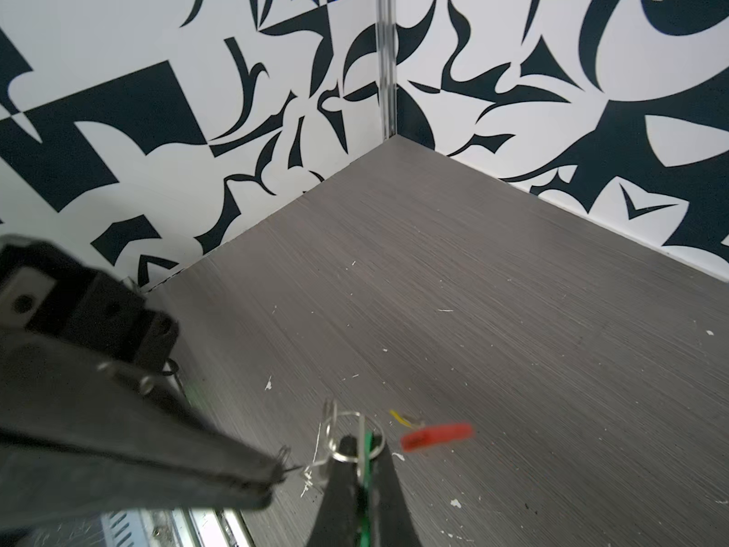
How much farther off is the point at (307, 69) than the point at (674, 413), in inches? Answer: 11.2 inches.
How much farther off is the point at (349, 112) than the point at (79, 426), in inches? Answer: 27.9 inches.
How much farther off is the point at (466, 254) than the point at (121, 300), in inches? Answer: 17.1 inches.
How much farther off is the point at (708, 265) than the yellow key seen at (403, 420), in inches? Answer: 4.8 inches.
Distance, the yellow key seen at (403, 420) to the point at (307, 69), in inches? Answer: 26.3 inches.
